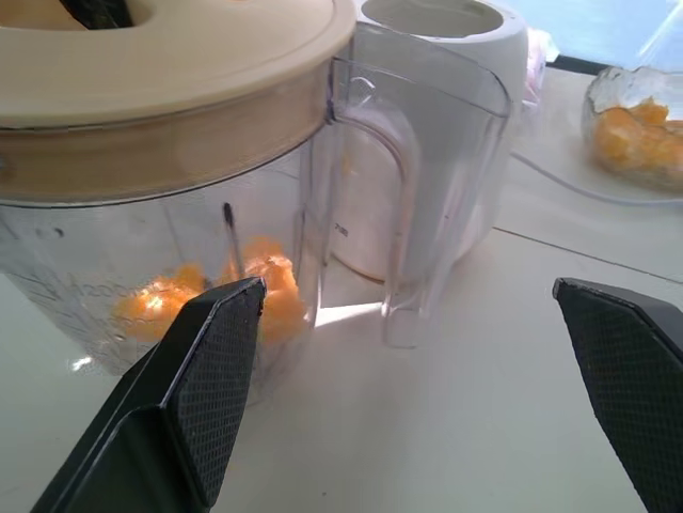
Identify whichever of point [630, 130] and point [204, 480] lies farther from the camera.

point [630, 130]

Find the distance between point [369, 275] and the camera. (in centimetres) Digits only.

27.6

Work out how much farther point [386, 368] lies from the camera than point [164, 114] does. (in centimetres) Digits only.

15.9

From the camera's point of view, which is nearer: point [596, 118] or point [92, 189]?

point [92, 189]

Can you measure point [204, 480] to point [630, 130], in centimetres? Digits only.

45.6

